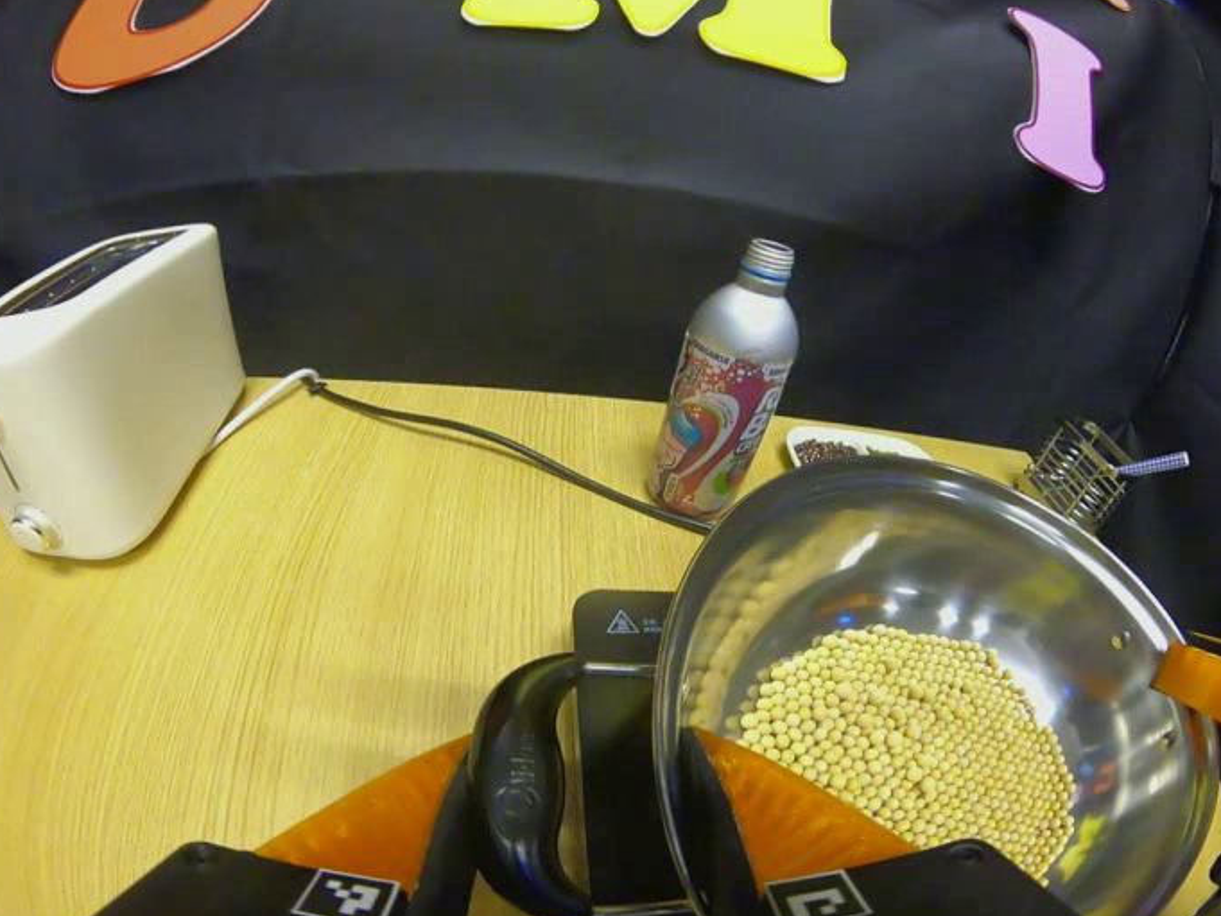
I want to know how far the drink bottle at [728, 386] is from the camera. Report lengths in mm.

Its depth is about 275 mm.

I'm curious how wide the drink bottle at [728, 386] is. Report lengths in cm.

Something like 5.6 cm.

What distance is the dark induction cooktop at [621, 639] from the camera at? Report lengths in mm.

Estimated at 208 mm.

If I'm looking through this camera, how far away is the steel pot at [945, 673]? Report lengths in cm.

It's about 21.5 cm away.

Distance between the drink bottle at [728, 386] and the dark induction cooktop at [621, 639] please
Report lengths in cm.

I get 15.1 cm.

